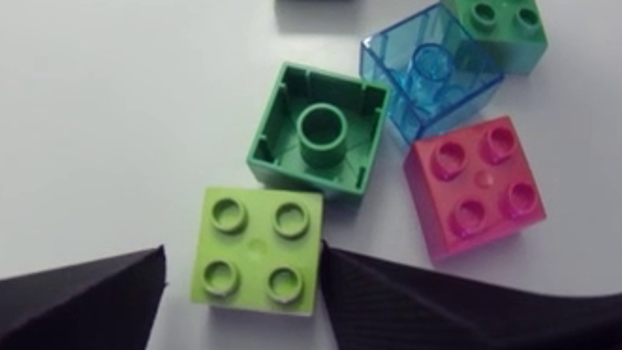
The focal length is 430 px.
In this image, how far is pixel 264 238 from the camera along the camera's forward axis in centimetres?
10.4

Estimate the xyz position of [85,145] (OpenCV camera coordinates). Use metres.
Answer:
(-0.081, -0.010, 0.137)

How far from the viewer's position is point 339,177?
11.7cm

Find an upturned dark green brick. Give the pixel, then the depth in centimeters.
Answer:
(320,128), 12.0 centimeters

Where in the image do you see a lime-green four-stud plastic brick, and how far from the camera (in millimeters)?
(260,241), 104 millimeters

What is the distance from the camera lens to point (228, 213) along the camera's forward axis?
10.7 centimetres

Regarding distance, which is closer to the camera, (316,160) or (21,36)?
(316,160)

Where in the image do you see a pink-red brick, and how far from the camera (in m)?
(480,187), 0.109 m

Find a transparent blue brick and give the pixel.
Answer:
(429,64)

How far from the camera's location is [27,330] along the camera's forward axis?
0.041m

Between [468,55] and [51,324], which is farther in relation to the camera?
[468,55]

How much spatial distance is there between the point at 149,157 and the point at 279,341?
0.240ft

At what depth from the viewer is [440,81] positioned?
0.118 meters

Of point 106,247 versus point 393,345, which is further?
point 106,247

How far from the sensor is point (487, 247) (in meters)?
0.121

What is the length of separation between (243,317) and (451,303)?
0.076 metres

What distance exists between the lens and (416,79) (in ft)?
0.388

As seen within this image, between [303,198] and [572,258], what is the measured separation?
9.1 cm

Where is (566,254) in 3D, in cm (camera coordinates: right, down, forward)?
(8.4, 2.7, 11.9)

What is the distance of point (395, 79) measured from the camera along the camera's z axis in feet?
0.376

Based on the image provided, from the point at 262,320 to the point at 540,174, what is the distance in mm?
99
